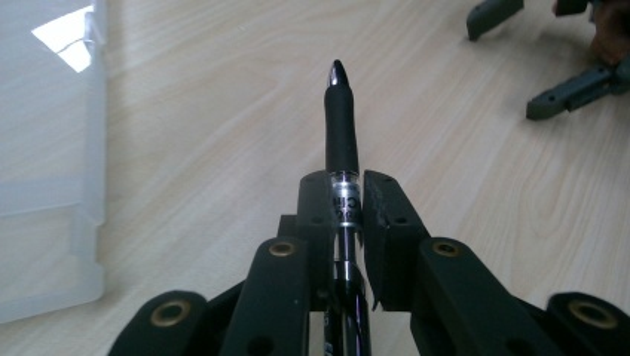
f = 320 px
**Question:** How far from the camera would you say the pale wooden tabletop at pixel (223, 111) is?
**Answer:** 169 millimetres.

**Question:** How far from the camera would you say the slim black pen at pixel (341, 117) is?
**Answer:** 117 millimetres.

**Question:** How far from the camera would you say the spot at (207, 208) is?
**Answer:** 141 millimetres.

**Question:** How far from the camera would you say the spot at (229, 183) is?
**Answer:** 149 millimetres.

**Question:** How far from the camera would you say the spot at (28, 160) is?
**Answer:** 137 millimetres.

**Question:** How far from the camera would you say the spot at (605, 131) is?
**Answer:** 220 millimetres.

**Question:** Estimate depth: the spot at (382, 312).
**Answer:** 127 millimetres.

